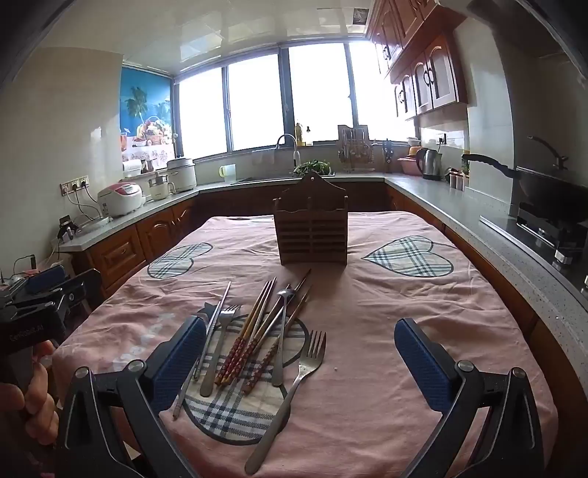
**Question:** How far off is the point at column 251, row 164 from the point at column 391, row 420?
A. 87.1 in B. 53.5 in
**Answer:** A

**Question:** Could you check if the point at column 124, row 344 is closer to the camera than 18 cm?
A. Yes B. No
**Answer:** B

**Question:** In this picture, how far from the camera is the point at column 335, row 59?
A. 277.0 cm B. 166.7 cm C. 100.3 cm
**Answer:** B

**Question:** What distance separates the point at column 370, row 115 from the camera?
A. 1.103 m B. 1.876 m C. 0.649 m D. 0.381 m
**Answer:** B

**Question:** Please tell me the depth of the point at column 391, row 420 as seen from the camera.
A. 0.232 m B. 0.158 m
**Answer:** B

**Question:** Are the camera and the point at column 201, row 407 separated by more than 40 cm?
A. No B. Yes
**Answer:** A

